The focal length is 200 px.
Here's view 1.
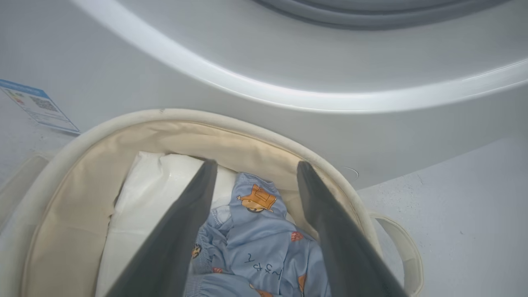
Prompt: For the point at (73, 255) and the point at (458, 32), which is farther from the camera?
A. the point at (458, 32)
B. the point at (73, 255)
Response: B

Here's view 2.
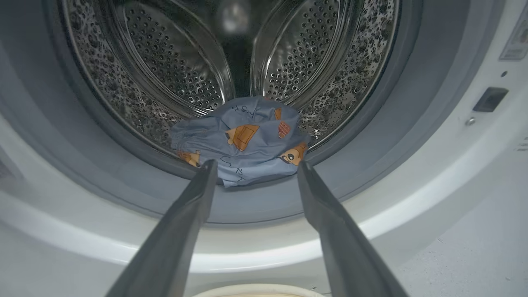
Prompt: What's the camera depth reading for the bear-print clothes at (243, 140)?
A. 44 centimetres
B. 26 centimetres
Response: B

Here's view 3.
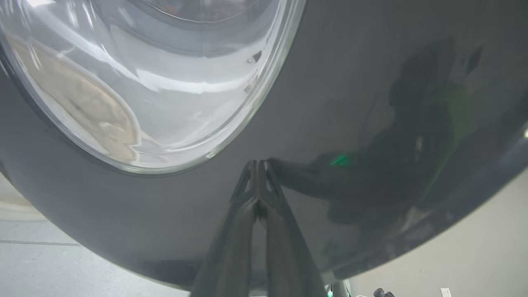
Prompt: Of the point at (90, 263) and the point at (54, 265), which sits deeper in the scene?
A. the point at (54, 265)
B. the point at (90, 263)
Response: B

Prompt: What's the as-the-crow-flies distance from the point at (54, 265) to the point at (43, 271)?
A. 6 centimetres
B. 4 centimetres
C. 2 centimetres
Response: C

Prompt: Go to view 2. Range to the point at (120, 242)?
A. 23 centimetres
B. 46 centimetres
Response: A

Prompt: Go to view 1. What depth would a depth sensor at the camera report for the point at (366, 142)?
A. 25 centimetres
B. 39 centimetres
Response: A

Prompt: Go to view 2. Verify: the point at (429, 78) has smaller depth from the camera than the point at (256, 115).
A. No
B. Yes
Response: B

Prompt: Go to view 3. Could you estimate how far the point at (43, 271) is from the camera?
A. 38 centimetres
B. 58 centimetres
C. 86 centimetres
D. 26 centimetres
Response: A

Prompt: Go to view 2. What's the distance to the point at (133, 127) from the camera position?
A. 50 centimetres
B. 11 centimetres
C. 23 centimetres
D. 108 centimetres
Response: C

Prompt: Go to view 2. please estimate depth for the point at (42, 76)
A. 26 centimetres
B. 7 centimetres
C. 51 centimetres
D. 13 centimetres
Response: D

